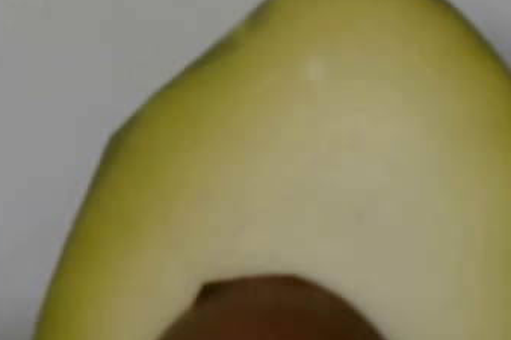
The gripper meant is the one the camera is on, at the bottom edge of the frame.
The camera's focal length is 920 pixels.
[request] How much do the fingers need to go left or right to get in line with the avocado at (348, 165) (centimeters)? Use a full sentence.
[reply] Measured left/right from the fingertips, the avocado at (348, 165) sits 1.4 cm right.
